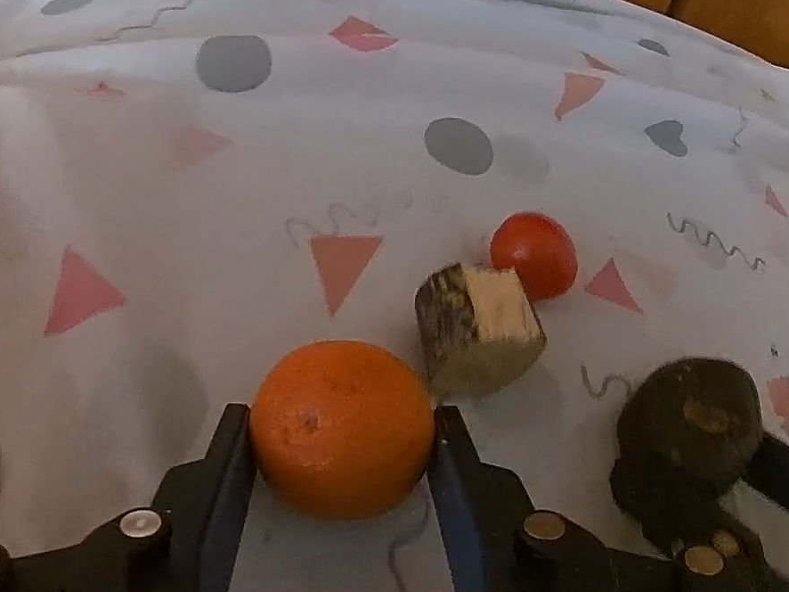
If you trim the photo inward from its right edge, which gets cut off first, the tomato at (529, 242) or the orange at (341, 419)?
the tomato

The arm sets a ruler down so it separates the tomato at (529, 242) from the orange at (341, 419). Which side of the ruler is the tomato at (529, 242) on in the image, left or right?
right

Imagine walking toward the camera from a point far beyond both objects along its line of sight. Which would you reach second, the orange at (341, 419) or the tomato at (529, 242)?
the orange

